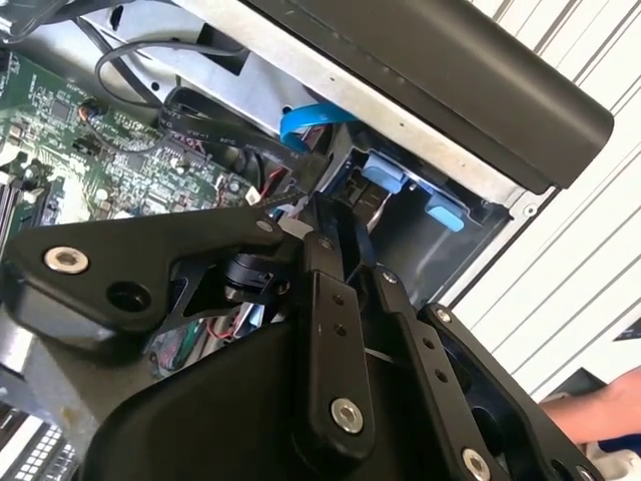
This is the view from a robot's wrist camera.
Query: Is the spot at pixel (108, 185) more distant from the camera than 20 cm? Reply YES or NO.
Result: YES
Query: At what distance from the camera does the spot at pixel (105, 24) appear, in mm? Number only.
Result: 185
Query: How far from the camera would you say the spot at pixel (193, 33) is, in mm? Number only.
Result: 187
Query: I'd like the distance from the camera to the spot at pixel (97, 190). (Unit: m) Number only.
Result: 0.307
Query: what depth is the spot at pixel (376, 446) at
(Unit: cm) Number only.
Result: 7.0
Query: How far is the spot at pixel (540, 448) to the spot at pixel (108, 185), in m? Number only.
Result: 0.318
